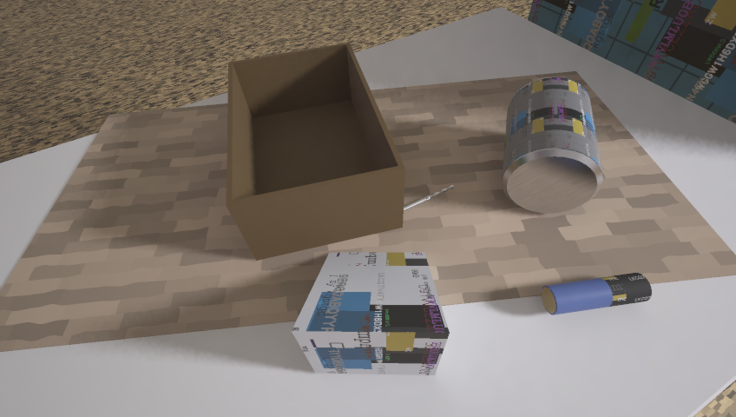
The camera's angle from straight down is 39°.
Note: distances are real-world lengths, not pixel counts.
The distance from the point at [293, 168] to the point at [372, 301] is 7.8 inches.
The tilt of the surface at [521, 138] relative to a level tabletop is 52°.
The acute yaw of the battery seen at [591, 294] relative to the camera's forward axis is 86°.
